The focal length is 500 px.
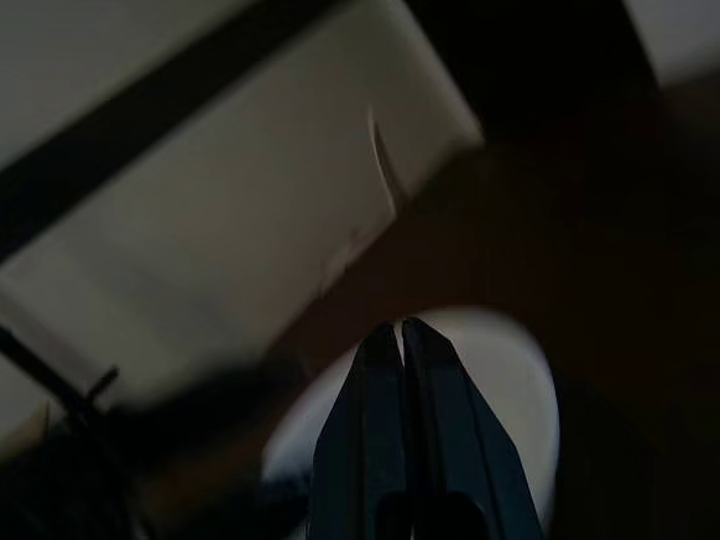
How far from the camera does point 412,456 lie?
70 mm

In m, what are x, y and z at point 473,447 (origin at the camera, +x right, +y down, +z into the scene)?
(0.016, 0.025, 0.071)

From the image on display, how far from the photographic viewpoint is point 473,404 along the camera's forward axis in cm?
7.8

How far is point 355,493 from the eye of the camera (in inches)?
2.57

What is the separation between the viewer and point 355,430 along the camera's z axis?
74 mm

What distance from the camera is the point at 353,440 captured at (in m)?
0.072

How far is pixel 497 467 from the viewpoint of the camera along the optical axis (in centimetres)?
7.0

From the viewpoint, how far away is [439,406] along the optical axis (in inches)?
2.99

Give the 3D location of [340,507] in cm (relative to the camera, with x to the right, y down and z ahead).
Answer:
(-0.3, 3.1, 6.5)

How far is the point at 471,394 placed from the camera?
8.0 cm

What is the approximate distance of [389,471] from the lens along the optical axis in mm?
67

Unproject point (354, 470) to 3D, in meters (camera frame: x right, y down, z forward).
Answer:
(-0.001, 0.027, 0.068)
